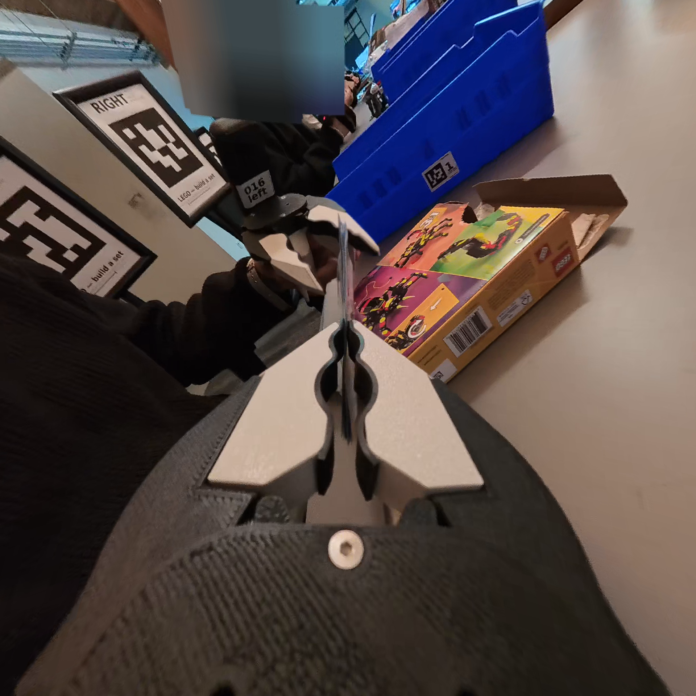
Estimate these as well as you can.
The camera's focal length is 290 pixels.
What distance is the spot at (22, 69) from the camera at? I need it in centimetres. Tell me briefly. Answer: Depth: 279.8 cm.
Estimate the distance from the camera to the spot at (107, 459). I need it in centimetres. Answer in a sentence. Answer: I'd estimate 25.5 cm.
what is distance of the spot at (344, 608) to the camera
I need it in centimetres. Tell me briefly. Answer: 4.3 cm from the camera.
camera to the spot at (187, 168) distance pls
I need it in centimetres. Answer in a sentence. Answer: It's about 75.4 cm away.
For this photo, is the spot at (46, 108) or the spot at (493, 385) closer to the camera? Answer in a sentence. Answer: The spot at (493, 385) is in front.
